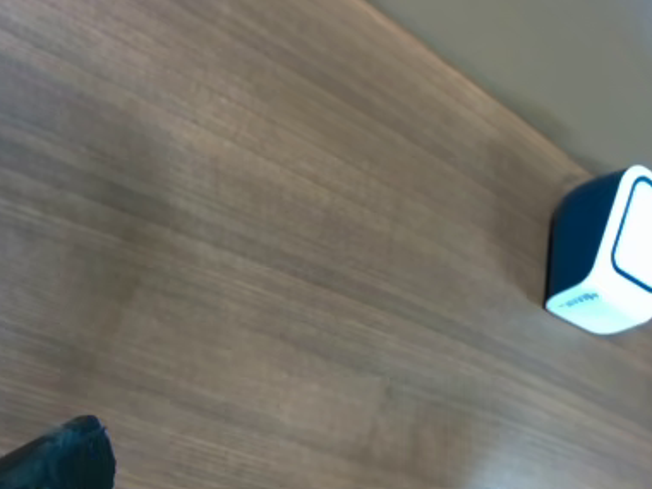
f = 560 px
**Question:** Work out whether the spot at pixel (493, 93) or the spot at pixel (102, 194) is the more distant one.
**Answer:** The spot at pixel (493, 93)

**Question:** How far back from the lens is the spot at pixel (453, 474)?
**Answer:** Approximately 36.3 centimeters

**Question:** How far are the spot at pixel (354, 52) and the spot at pixel (287, 319) from each other?
**Answer:** Approximately 21.4 centimeters

**Question:** If I'm looking through this camera, how far away is the spot at pixel (354, 52)?
**Answer:** Approximately 42.4 centimeters

**Question:** What's the distance to the spot at pixel (287, 319) from the camera position?
**Answer:** Approximately 33.8 centimeters

**Question:** Would you say the spot at pixel (127, 242) sits under 10 centimeters away from the camera?
**Answer:** No

**Question:** Estimate how far from the lens the spot at pixel (127, 275) is.
**Answer:** Approximately 30.2 centimeters

